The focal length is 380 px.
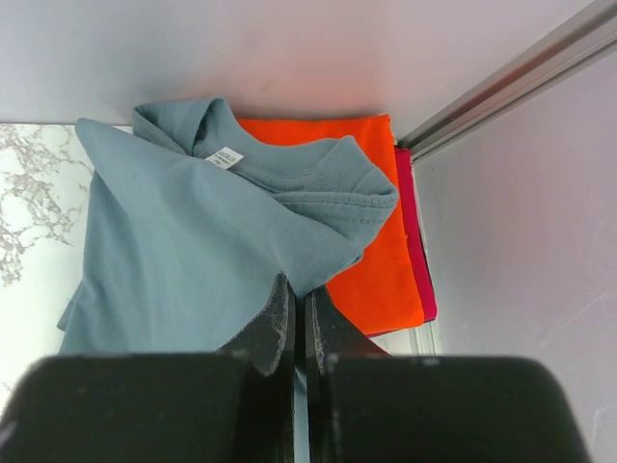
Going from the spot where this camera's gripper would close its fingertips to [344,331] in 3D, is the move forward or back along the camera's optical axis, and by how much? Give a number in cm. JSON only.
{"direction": "back", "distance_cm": 5.8}

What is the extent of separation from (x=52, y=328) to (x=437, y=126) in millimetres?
430

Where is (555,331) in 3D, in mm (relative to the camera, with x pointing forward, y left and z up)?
(333, -223, -88)

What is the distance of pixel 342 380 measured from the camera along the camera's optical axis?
1.30 inches

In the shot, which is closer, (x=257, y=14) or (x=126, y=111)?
(x=257, y=14)

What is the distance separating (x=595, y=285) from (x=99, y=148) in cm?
38.1

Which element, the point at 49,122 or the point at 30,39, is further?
the point at 49,122

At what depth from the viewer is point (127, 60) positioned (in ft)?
0.871

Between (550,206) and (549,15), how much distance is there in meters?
0.152

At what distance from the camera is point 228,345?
3.28 inches

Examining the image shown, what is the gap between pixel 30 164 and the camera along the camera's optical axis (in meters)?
0.324

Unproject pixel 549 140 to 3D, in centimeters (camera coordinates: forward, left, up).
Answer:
(32.5, -21.2, 8.0)

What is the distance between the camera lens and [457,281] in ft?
1.443

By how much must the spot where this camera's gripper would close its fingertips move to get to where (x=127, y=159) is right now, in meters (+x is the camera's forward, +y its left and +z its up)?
(0.076, 0.105, 0.064)

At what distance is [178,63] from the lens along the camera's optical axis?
277 mm

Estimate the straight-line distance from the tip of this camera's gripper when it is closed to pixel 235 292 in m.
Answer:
0.042

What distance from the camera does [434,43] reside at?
0.957 feet

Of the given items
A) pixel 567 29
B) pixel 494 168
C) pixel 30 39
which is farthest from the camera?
pixel 494 168

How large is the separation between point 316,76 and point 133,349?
265 millimetres

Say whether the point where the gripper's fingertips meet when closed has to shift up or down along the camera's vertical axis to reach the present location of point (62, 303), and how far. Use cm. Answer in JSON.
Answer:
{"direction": "down", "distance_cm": 3.9}

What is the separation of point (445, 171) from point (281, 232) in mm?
352

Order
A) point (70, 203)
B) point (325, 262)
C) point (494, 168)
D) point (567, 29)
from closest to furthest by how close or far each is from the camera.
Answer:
point (325, 262), point (567, 29), point (70, 203), point (494, 168)

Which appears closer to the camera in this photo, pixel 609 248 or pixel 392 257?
pixel 609 248

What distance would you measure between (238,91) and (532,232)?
0.297 metres

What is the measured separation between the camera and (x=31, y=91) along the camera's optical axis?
0.941 feet

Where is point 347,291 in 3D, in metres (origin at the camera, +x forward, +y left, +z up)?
(0.344, -0.037, -0.054)

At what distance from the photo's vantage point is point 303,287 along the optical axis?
0.129m
